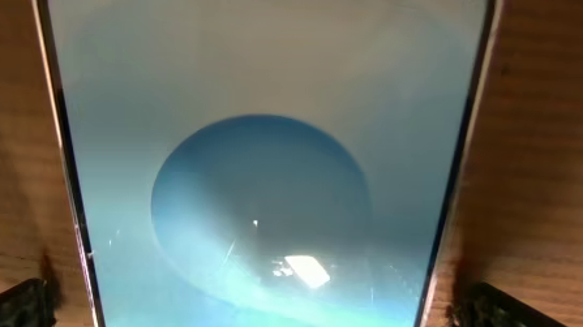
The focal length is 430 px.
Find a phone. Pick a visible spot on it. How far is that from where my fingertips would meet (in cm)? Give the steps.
Where the fingertips would meet: at (249, 307), depth ≈ 9.5 cm
Phone: at (266, 63), depth ≈ 6.9 cm
Ahead = object depth - fingertip depth = 6.9 - 9.5 = -2.6 cm
Right of the fingertips ≈ 0.3 cm
Down from the fingertips ≈ -4.9 cm
Distance = sqrt(ahead^2 + right^2 + down^2) = sqrt((-2.6)^2 + 0.3^2 + (-4.9)^2) = 5.6 cm
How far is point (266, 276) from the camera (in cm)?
8.5
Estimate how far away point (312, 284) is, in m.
0.086
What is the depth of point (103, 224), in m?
0.080
